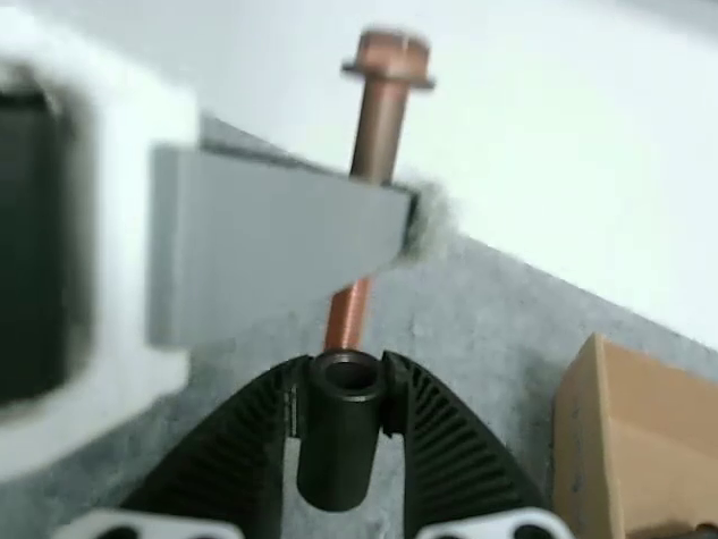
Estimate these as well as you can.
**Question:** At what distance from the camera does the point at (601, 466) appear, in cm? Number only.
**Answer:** 21.5

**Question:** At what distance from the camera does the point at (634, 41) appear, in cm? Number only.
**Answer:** 35.7

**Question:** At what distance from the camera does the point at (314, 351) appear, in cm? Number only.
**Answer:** 29.4

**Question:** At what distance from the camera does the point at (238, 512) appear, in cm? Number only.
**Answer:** 7.6

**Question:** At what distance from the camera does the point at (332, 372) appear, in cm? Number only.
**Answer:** 12.1

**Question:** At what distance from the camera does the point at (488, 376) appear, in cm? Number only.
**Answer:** 31.5

